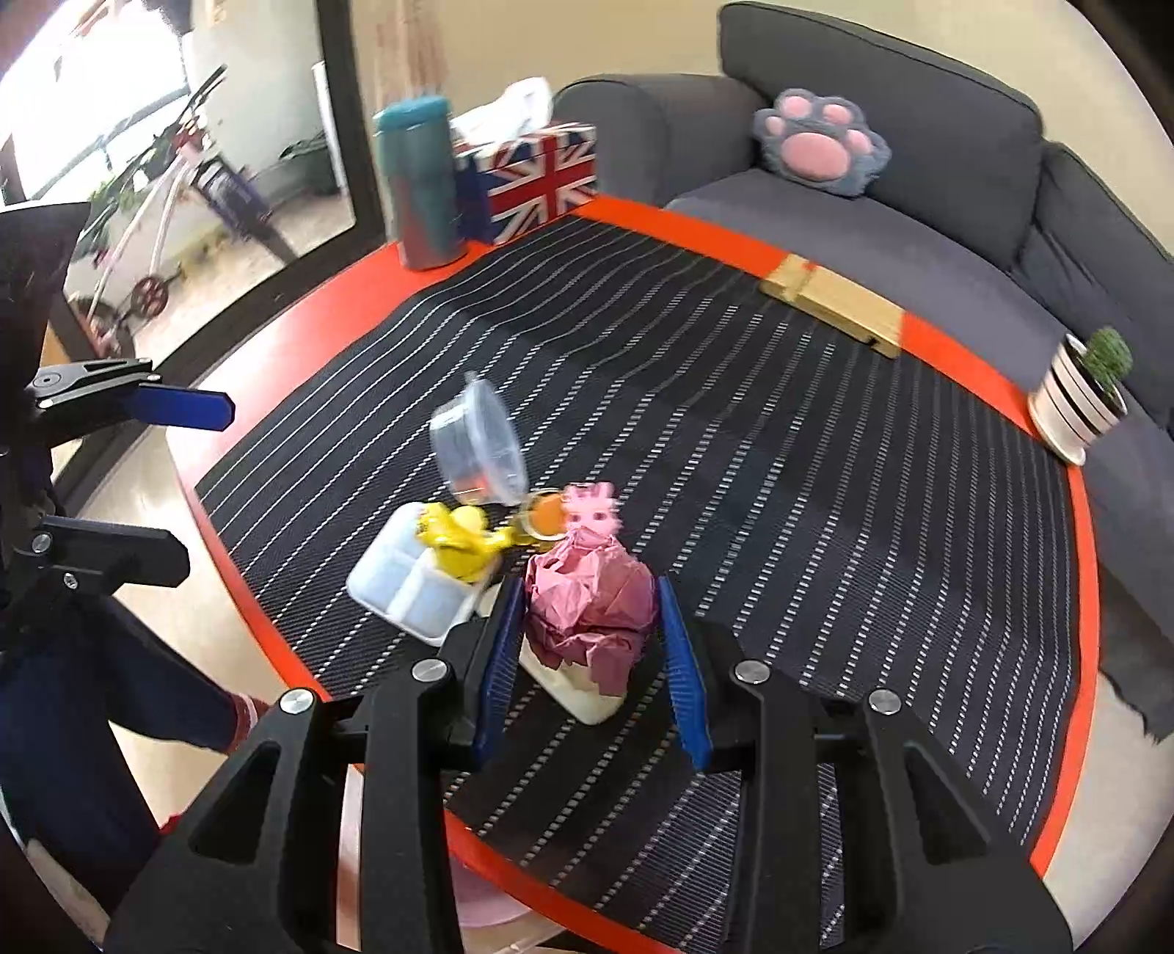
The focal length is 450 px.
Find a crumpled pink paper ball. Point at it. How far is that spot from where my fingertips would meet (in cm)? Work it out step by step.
Where the fingertips would meet: at (589, 601), depth ≈ 12.9 cm
Crumpled pink paper ball: at (591, 610), depth ≈ 10.9 cm
Forward = object depth - fingertip depth = 10.9 - 12.9 = -2.0 cm
Right of the fingertips ≈ 0.0 cm
Down from the fingertips ≈ -0.3 cm
Total distance = sqrt(forward^2 + right^2 + down^2) = sqrt((-2.0)^2 + 0.0^2 + (-0.3)^2) = 2.0 cm
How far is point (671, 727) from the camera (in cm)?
16.1
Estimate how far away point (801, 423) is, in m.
0.26
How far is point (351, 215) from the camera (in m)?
1.59
